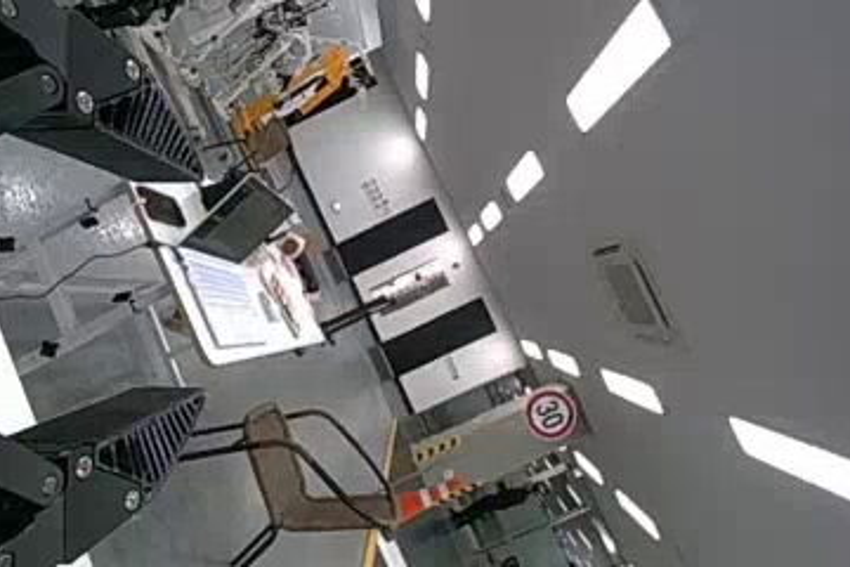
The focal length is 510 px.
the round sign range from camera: 4.6 m
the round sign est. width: 0.4 m
